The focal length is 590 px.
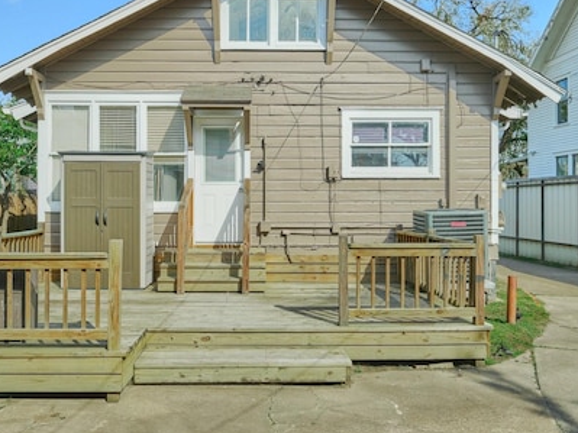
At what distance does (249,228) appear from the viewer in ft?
27.7

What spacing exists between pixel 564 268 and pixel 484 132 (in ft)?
23.3

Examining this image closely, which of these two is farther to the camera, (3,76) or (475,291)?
(3,76)

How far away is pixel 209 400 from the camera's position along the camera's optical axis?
501 centimetres

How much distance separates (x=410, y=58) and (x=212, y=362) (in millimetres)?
5980

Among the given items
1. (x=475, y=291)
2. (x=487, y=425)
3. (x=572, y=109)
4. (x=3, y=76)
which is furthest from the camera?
(x=572, y=109)

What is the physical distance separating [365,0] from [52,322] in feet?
21.4

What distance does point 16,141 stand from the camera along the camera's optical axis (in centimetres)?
1568

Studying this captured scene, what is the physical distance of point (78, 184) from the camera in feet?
26.6

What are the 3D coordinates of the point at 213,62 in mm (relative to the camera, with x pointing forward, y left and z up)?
(9079, 1176, 2391)

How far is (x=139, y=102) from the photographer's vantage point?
29.4 feet

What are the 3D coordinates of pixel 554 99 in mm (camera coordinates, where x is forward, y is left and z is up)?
(9125, -4005, 1782)

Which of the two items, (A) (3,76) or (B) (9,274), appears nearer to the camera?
(B) (9,274)

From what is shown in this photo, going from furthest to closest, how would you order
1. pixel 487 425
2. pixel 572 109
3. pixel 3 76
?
pixel 572 109
pixel 3 76
pixel 487 425

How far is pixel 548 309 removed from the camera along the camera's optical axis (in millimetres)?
9212

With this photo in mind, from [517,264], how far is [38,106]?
498 inches

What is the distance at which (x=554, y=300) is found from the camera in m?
9.99

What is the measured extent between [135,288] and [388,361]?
390cm

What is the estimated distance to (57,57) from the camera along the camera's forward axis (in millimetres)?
8718

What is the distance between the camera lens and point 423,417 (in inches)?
185

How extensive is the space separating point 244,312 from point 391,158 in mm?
3842

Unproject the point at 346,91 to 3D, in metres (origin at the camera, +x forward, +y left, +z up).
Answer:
(9.21, -0.90, 1.94)

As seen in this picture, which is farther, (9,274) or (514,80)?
(514,80)
